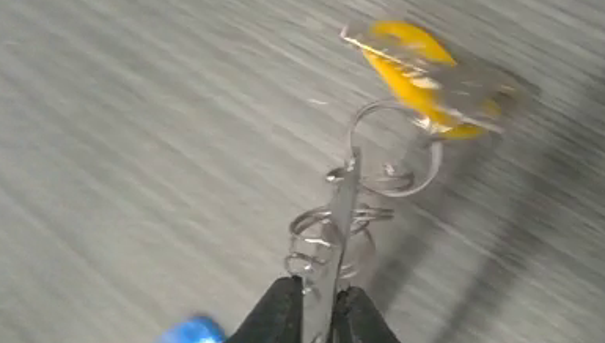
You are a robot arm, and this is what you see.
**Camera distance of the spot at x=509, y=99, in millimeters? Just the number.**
189

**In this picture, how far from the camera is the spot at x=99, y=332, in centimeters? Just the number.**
29.9

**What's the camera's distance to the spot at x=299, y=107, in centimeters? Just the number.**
22.8

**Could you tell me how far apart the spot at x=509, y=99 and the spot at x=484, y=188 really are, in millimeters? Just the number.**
26

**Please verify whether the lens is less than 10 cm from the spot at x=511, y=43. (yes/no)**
No

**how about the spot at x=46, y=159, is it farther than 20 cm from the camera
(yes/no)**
Yes

